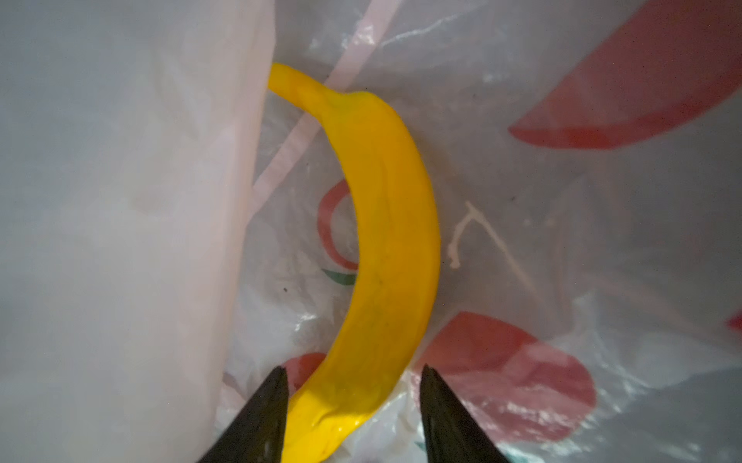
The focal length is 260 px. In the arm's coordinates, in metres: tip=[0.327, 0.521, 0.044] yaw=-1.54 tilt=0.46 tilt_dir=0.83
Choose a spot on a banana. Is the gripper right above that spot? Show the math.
Banana: pixel (351, 383)
Spot straight below the gripper: (359, 366)
Gap right in the picture ~ -0.003 m
Gap up in the picture ~ -0.008 m
Picture right, in the arm's axes = (cos(yaw), sin(yaw)) = (cos(-1.54), sin(-1.54)) = (0.031, -1.000)
Picture up, in the arm's axes = (-sin(yaw), cos(yaw)) = (1.000, 0.031)
Move = gap right * picture right + gap up * picture up = -0.003 * (0.031, -1.000) + (-0.008) * (1.000, 0.031) = (-0.008, 0.003) m
Target = tip + move = (0.327, 0.521) + (-0.008, 0.003) = (0.319, 0.524) m
Length of the move = sqrt((-0.008)**2 + 0.003**2) = 0.009 m
Lined up (within 0.02 m)? 0.009 < 0.02, so yes
